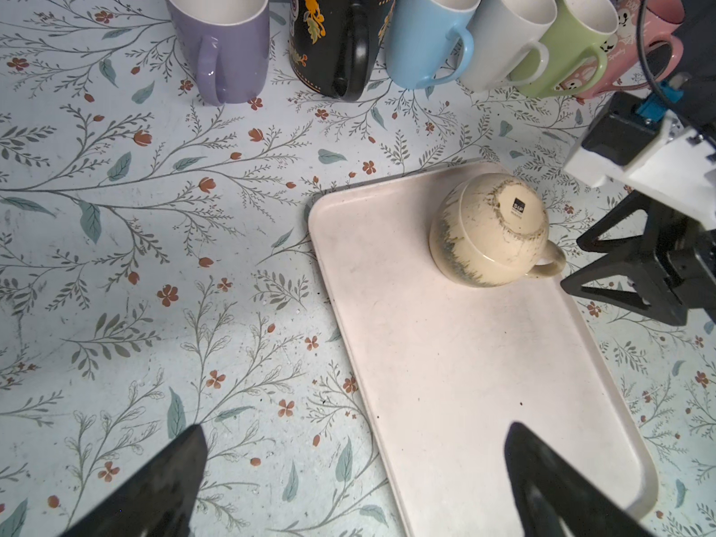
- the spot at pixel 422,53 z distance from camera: 0.344 meters
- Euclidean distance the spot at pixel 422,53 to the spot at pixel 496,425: 0.381 meters
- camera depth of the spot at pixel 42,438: 0.211 meters
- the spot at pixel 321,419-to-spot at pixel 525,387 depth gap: 0.053 meters
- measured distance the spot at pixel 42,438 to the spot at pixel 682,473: 0.603 meters
